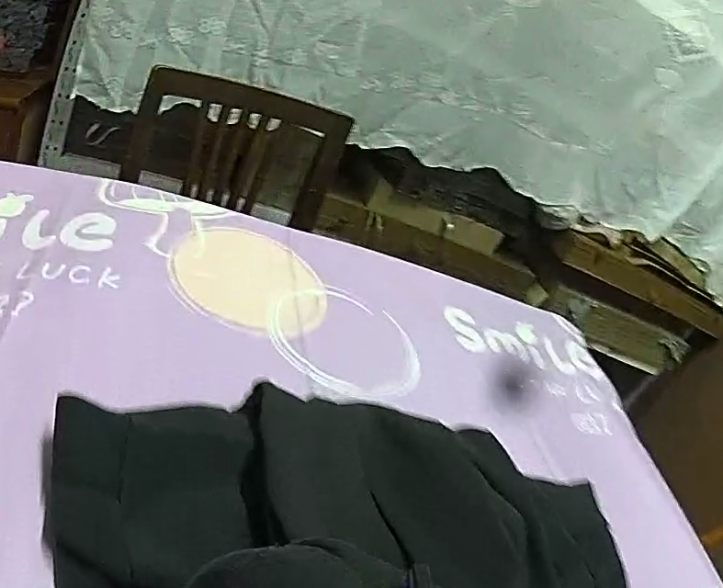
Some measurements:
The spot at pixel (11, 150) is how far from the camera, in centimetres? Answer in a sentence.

Its depth is about 96.6 cm.

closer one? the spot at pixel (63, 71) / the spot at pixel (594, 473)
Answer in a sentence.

The spot at pixel (594, 473) is nearer the lens.

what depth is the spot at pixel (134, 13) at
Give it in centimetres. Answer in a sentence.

The spot at pixel (134, 13) sits about 88.1 cm away.

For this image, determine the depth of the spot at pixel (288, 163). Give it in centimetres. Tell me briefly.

Depth: 100.1 cm.

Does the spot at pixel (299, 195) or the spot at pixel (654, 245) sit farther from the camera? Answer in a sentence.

The spot at pixel (654, 245) is further.

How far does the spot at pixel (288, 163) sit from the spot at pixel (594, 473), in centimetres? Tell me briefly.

Somewhere around 72.8 cm.

